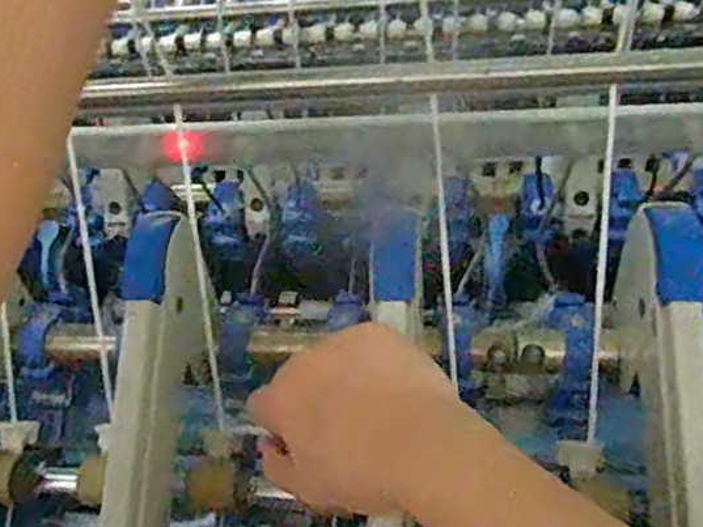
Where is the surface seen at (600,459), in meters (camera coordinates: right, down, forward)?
(0.139, 0.111, 0.436)

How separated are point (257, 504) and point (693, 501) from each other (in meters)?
0.238

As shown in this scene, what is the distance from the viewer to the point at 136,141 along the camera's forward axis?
1.709 feet

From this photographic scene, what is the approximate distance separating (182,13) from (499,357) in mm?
387

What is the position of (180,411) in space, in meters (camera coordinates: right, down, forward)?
(-0.101, 0.086, 0.433)

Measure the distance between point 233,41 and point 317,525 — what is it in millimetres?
410

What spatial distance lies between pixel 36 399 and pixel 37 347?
1.39 inches

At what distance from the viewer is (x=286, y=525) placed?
0.452 metres

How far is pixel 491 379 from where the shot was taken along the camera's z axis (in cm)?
46.5

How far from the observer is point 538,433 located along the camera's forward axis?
45.3 cm

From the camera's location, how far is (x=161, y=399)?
0.414 metres

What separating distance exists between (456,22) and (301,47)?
132 mm

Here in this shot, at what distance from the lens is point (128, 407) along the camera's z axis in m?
0.394

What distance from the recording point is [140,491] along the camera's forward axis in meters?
0.394

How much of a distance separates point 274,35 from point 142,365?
14.32 inches

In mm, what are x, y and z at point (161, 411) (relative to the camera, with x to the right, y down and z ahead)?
(-106, 82, 412)

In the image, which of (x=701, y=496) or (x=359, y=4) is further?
(x=359, y=4)

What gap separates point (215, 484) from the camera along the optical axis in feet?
1.475

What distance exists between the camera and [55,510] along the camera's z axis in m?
0.477
